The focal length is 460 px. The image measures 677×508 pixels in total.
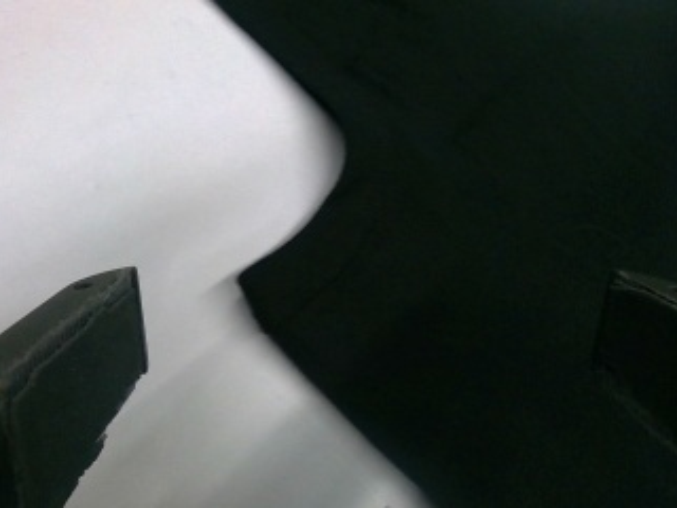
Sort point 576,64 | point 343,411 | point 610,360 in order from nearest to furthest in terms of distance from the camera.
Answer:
point 610,360 < point 343,411 < point 576,64

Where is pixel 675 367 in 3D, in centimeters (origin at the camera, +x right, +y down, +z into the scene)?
(5.4, 1.8, 7.4)

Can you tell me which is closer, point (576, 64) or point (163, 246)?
point (163, 246)

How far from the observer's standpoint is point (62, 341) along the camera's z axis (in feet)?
0.21

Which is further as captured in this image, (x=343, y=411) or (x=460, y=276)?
(x=460, y=276)

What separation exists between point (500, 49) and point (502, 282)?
0.13m

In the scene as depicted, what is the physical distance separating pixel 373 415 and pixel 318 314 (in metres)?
0.03

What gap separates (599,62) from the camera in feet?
0.77

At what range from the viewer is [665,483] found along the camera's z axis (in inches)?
5.14

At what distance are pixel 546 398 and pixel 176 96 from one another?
0.517 feet

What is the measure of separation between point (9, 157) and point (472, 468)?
0.16 m

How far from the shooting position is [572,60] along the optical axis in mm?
229

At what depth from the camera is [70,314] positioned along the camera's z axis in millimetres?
69

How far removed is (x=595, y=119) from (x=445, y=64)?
2.88 inches

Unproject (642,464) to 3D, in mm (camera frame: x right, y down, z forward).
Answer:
(87, 60, 132)

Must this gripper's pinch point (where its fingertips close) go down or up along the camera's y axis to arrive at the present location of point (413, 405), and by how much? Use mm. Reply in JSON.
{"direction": "down", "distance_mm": 34}

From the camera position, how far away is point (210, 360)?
0.12 m

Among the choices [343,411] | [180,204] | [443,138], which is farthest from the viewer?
[443,138]

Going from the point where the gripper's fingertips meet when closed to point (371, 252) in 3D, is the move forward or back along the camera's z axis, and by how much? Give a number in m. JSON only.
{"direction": "forward", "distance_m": 0.031}

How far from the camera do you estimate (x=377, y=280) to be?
14.0 centimetres

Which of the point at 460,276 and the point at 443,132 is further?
the point at 443,132

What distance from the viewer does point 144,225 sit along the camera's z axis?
5.35 inches

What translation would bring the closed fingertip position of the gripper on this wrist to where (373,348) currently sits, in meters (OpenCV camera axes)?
(0.003, 0.019, 0.016)

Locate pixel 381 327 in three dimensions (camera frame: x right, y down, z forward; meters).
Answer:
(0.012, 0.021, 0.134)

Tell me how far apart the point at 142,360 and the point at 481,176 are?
13.2 centimetres

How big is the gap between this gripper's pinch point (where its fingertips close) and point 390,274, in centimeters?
3.0

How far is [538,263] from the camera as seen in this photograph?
0.520ft
